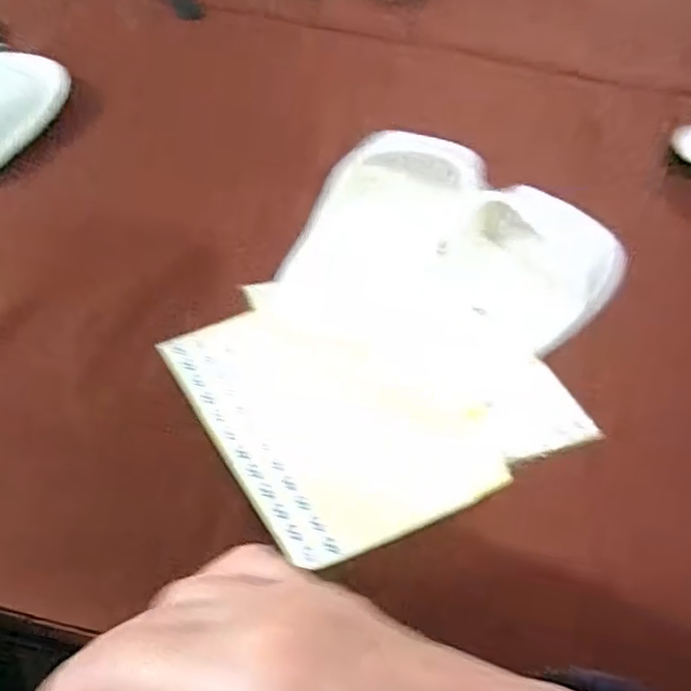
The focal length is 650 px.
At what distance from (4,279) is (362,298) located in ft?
0.767

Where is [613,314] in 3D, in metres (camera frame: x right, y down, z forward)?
(0.203, -0.015, 0.588)

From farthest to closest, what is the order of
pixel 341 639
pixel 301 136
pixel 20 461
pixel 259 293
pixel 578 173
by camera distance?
pixel 578 173 > pixel 301 136 > pixel 259 293 > pixel 20 461 > pixel 341 639

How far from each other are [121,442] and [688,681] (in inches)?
12.85

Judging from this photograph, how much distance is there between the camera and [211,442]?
13.71 inches

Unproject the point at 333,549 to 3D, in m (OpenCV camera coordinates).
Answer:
(-0.007, 0.103, 0.317)

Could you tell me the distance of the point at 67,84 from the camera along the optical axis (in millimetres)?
505

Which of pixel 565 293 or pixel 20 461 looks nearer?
pixel 20 461

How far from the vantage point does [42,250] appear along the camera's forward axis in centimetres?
42.6

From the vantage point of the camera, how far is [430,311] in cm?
45.0

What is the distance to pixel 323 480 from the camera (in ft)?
1.141

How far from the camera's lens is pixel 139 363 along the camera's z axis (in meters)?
0.382

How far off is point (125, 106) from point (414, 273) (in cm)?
26.8

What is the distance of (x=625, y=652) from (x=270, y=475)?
215 mm

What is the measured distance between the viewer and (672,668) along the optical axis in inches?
14.15

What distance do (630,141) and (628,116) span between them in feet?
0.081

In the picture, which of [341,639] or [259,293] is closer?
[341,639]

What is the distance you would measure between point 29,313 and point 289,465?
0.645 feet

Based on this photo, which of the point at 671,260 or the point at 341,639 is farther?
the point at 671,260

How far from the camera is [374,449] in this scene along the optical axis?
14.63 inches

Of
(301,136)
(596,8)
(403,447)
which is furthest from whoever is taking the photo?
(596,8)

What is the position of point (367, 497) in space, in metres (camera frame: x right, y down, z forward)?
(0.010, 0.083, 0.347)

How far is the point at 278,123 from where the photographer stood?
57.5cm
